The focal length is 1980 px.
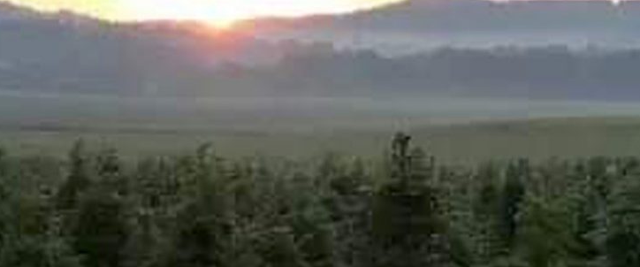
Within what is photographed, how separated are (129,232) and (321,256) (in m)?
3.85

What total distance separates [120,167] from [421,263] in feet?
59.1

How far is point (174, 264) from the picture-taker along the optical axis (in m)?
33.7

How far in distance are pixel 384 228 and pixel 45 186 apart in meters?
13.9

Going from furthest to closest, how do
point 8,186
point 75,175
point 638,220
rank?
point 75,175
point 8,186
point 638,220

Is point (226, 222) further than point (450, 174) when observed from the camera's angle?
No

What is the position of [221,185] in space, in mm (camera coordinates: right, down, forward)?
(-1671, 877, 33642)

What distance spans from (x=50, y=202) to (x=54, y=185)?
6349 mm

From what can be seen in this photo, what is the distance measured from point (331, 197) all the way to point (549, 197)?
77.0 ft

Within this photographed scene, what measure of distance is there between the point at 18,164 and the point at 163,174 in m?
9.20

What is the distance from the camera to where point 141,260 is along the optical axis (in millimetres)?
39039

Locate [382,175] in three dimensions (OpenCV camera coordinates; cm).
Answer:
(98, 66, 3122)

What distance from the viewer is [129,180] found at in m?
47.7

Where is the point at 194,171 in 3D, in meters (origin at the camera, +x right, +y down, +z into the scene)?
(-2.18, 0.66, 34.62)

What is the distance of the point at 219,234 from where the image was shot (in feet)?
110

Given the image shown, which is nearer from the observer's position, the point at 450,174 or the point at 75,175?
the point at 75,175

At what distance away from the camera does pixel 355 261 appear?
31190 millimetres

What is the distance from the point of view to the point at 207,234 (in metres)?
33.7

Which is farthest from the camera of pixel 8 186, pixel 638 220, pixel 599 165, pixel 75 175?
pixel 599 165

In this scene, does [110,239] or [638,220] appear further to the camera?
[110,239]

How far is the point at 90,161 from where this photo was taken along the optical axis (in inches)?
1843

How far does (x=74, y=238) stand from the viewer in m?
38.9

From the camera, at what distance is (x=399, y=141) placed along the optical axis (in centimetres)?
3048
